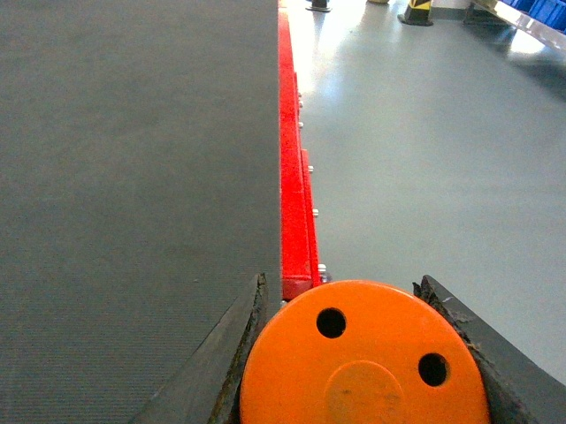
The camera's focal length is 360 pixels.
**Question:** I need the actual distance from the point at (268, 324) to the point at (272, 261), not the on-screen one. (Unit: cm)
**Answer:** Somewhere around 28.1cm.

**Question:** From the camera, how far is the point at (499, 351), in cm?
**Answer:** Somewhere near 6.8cm.

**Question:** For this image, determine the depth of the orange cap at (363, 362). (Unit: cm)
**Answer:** About 6.7cm from the camera.

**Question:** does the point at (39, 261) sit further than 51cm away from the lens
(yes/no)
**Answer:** No.

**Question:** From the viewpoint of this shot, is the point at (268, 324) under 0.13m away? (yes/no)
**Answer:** Yes.

